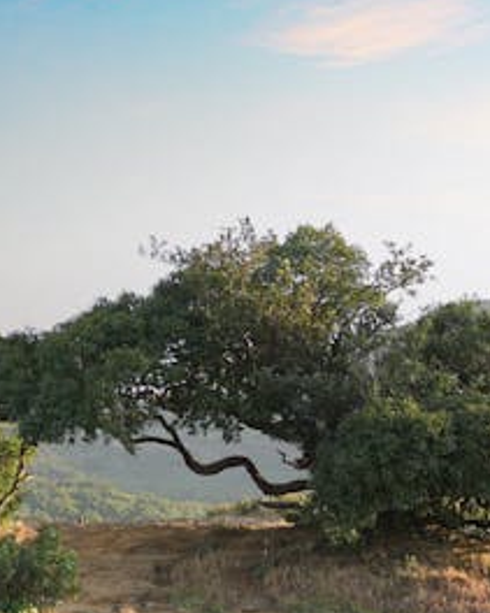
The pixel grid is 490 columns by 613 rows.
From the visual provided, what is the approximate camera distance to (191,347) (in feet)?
96.3

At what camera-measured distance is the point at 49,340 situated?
2815 cm

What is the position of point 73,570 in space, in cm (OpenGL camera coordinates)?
(-327, -497, -2064)

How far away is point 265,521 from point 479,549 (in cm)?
1181

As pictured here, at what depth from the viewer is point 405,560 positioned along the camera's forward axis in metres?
26.8

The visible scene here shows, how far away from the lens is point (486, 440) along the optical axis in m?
25.2

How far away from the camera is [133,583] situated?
87.5 ft

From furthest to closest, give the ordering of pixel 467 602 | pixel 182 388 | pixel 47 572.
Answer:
1. pixel 182 388
2. pixel 467 602
3. pixel 47 572

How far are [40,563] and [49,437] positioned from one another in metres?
7.73

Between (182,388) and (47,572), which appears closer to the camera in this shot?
(47,572)

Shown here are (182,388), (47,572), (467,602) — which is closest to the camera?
(47,572)

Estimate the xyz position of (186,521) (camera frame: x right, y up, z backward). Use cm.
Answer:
(-209, -754, -3865)

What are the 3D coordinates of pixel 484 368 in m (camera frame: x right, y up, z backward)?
(6.33, -1.61, -29.63)

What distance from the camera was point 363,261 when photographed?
1198 inches

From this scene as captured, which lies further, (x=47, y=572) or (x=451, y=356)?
(x=451, y=356)

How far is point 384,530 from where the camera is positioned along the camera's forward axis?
28.8 m

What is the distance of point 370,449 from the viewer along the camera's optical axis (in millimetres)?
24827

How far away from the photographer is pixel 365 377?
28116 millimetres

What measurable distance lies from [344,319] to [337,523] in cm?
637

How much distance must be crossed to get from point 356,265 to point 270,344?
330 centimetres

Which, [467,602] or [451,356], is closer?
[467,602]

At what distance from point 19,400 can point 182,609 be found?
749 cm

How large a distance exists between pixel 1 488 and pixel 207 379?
7736 mm
